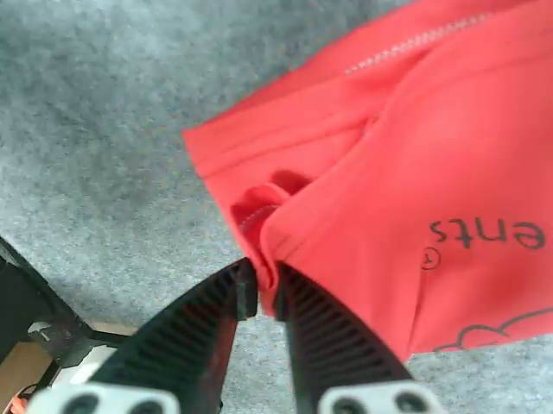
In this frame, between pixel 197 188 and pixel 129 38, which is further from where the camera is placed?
pixel 197 188

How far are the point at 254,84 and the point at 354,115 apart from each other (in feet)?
0.146

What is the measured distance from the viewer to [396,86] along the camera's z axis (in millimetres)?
148

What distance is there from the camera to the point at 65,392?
0.071 meters

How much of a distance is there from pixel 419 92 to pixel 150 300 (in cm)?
18.7

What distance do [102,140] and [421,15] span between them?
14.5cm

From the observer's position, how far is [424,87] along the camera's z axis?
14.6cm

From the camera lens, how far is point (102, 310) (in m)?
0.242

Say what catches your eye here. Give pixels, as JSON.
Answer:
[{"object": "dark stand", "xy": [34, 328]}]

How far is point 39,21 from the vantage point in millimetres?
155

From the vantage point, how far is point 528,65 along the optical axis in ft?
0.471

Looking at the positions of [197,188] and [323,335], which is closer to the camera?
[323,335]

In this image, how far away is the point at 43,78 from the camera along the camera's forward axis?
0.547ft

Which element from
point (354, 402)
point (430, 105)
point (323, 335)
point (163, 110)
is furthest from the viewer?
point (163, 110)

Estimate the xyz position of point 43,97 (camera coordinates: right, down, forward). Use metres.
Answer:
(-0.106, -0.048, 0.171)

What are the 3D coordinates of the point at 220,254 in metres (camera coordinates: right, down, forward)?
(-0.035, 0.026, 0.213)

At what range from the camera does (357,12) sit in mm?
149

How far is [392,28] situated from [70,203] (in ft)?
0.563
